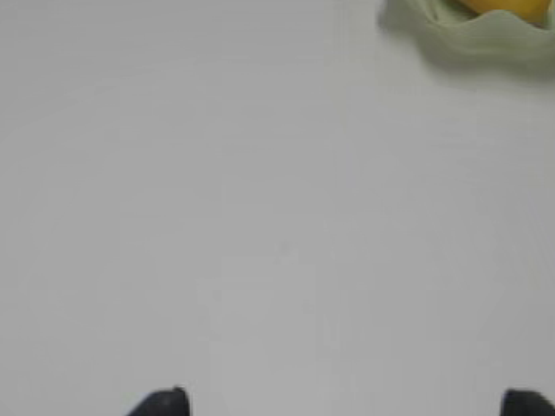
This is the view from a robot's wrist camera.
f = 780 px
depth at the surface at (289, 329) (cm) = 41.3
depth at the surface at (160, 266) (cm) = 44.9
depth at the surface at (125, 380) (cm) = 40.0
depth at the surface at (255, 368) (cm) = 39.8
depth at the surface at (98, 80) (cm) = 57.4
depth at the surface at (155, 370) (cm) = 40.3
